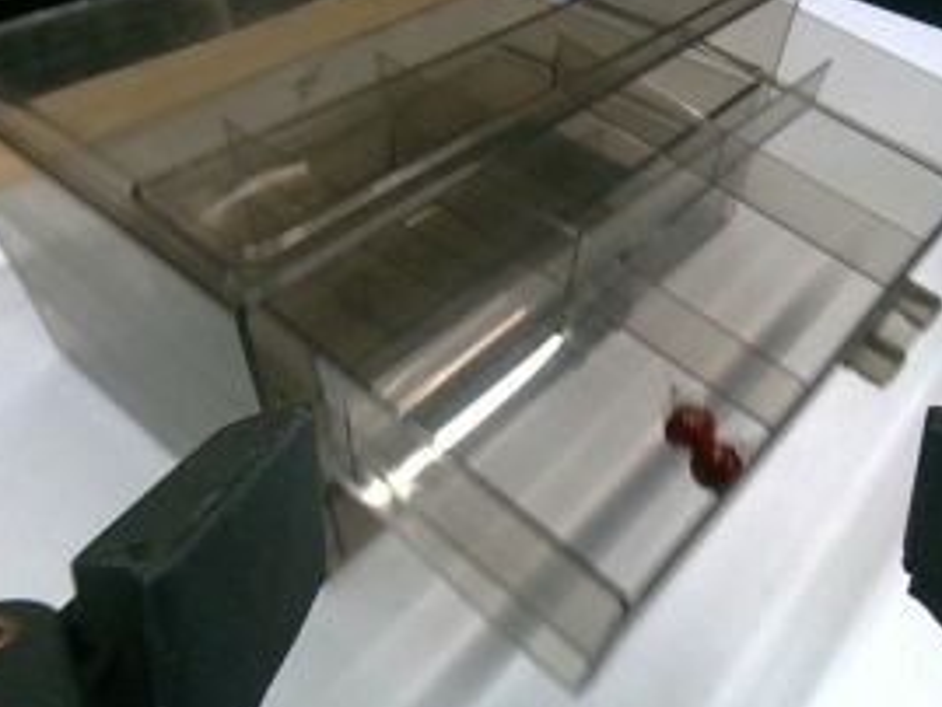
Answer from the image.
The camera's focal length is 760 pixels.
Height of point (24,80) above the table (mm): 89
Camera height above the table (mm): 203
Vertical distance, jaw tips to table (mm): 112
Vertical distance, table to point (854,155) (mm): 62
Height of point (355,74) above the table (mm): 53
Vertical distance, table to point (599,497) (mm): 0
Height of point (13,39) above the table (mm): 99
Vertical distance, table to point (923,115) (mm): 81
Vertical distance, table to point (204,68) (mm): 74
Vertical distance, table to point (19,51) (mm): 96
